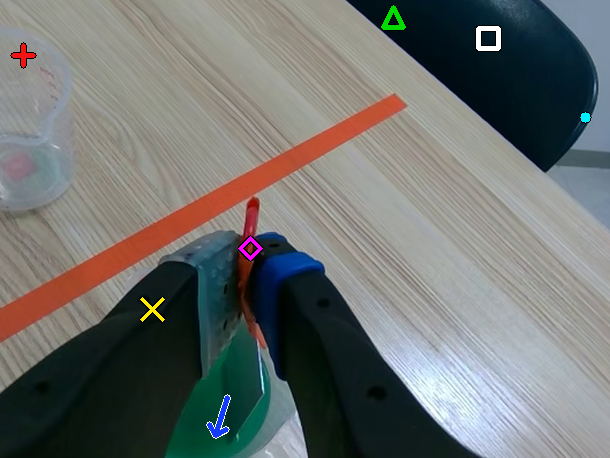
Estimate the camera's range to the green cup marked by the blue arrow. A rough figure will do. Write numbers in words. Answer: ten inches
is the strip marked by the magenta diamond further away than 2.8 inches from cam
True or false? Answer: true
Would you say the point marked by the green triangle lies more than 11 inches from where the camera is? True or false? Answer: true
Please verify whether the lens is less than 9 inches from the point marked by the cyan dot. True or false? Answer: false
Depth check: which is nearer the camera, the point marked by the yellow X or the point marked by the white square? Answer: the point marked by the yellow X
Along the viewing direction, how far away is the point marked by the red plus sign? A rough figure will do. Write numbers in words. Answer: eleven inches
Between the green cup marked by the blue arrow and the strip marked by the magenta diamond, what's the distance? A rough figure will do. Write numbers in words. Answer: six inches
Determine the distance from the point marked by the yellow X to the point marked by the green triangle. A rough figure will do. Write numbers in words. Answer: twenty-one inches
